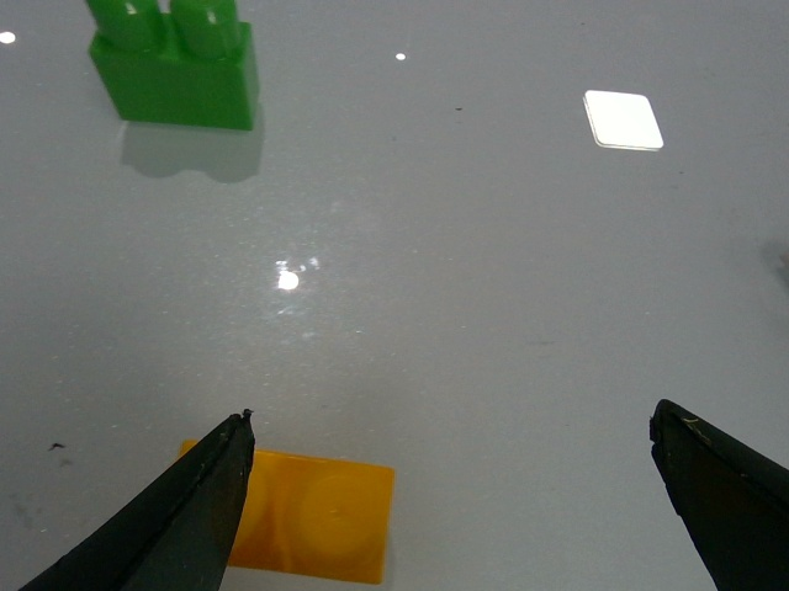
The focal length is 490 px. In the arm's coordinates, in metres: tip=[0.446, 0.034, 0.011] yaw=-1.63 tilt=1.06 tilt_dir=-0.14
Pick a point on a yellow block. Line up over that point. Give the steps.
Yellow block: pixel (314, 517)
Spot straight below the gripper: (375, 486)
Offset right in the image ≈ -0.022 m
Offset up in the image ≈ -0.018 m
Image right, in the arm's axes = (cos(yaw), sin(yaw)) = (cos(-1.63), sin(-1.63)) = (-0.059, -0.998)
Image up, in the arm's axes = (-sin(yaw), cos(yaw)) = (0.998, -0.059)
Move = offset right × image right + offset up × image up = -0.022 × (-0.059, -0.998) + (-0.018) × (0.998, -0.059) = (-0.017, 0.023) m
Goal = tip + move = (0.446, 0.034) + (-0.017, 0.023) = (0.429, 0.057) m
Length of the move = √((-0.017)² + 0.023²) = 0.029 m
Lined up already (within 0.02 m)? 0.029 ≥ 0.02, so no
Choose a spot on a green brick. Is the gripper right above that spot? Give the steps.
Green brick: pixel (179, 68)
Spot straight below the gripper: (375, 486)
Offset right in the image ≈ -0.097 m
Offset up in the image ≈ 0.159 m
Image right, in the arm's axes = (cos(yaw), sin(yaw)) = (cos(-1.63), sin(-1.63)) = (-0.059, -0.998)
Image up, in the arm's axes = (-sin(yaw), cos(yaw)) = (0.998, -0.059)
Move = offset right × image right + offset up × image up = -0.097 × (-0.059, -0.998) + 0.159 × (0.998, -0.059) = (0.164, 0.087) m
Goal = tip + move = (0.446, 0.034) + (0.164, 0.087) = (0.610, 0.121) m
Length of the move = √(0.164² + 0.087²) = 0.186 m
Lined up (within 0.02 m)? 0.186 ≥ 0.02, so no
